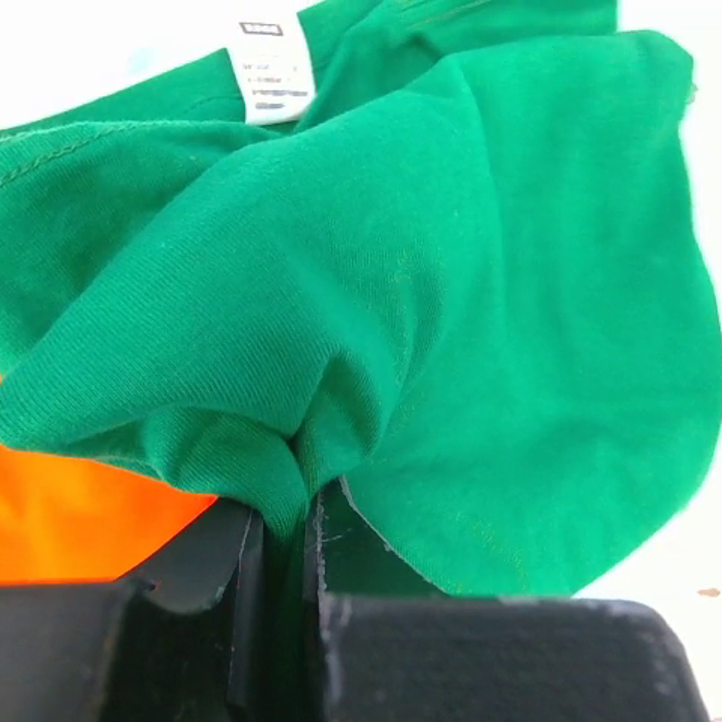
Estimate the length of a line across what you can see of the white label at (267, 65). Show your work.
Actual span ≈ 2.8 cm
Endpoints: (235, 74), (308, 55)
Span in the image = √((308 − 235)² + (74 − 55)²) = 75 px
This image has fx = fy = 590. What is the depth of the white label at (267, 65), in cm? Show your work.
Depth = focal length × actual span ÷ span in the image = 590 × 2.8 ÷ 75 = 22.0 cm
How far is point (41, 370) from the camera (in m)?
0.098
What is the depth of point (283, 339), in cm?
10.6
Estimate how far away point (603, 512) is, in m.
0.216
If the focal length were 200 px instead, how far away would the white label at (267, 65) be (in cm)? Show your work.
Depth = focal length × actual span ÷ span in the image = 200 × 2.8 ÷ 75 = 7.5 cm
